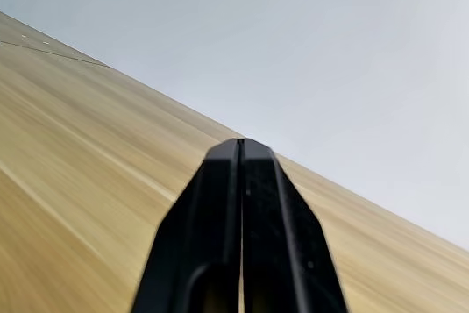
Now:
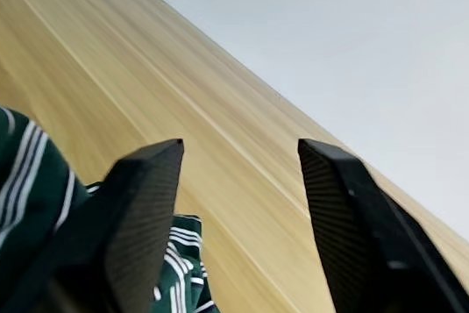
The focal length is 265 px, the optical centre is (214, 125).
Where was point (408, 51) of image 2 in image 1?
[342, 78]
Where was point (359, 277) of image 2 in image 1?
on the gripper
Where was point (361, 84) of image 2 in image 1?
[309, 114]
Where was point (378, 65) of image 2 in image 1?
[319, 95]
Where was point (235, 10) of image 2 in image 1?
[177, 65]
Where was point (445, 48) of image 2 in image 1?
[372, 70]
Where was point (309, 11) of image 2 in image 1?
[246, 57]
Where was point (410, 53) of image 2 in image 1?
[344, 79]
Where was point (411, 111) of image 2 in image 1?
[359, 131]
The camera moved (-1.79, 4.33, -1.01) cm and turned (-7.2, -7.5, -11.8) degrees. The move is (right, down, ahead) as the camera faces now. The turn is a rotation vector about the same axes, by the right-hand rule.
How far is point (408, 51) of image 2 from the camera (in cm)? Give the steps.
Same point in image 1: (342, 78)
Lens distortion: small
Corrected for the turn = (342, 78) rotated by (7.2, 7.5, 11.8) degrees = (403, 72)
Shift in y = 72 - 51 = 21 px
Pixels from centre = 72 - 125 = -53 px
Depth = (focal length * move down - pixels from centre * move ahead) / shift = (265 * 4.33 - (-53) * (-1.01)) / 21 = (1147.45 - 53.53) / 21 = 1093.92 / 21 = 52.1 cm
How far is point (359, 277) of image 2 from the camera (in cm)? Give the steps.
Same point in image 1: it moves with the camera, so can't triangulate
Estimated depth: about 6.3 cm
